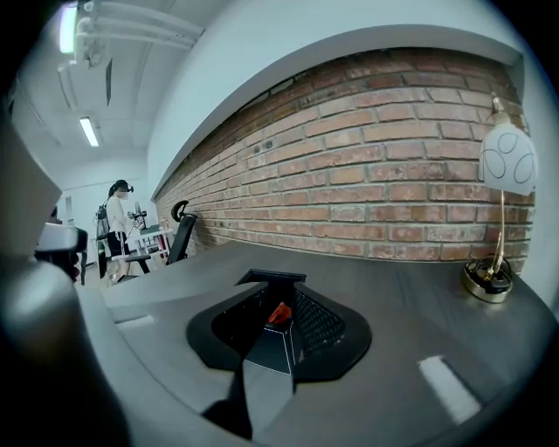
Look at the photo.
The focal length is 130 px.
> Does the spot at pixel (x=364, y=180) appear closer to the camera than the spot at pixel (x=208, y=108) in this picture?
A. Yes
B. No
A
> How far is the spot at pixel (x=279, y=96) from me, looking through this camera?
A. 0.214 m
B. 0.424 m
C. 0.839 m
B
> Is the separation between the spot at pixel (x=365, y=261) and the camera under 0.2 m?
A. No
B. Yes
A
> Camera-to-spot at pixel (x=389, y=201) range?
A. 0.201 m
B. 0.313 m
B
